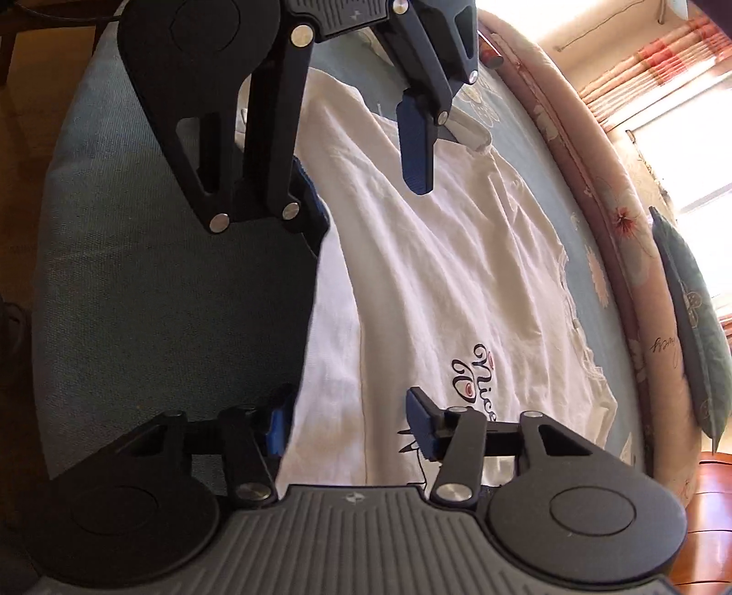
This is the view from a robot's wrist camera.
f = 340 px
Measured point to point, the shirt at (x=458, y=274) and the point at (x=180, y=400) are 227mm apart.
The z-distance from the camera to the point at (x=549, y=354) is 343mm.
The estimated depth of the point at (x=600, y=210) from the camera is 737mm.
The depth of the shirt at (x=458, y=274) is 275mm.
From where the picture was taken, the point at (x=391, y=342) is about 194mm away.
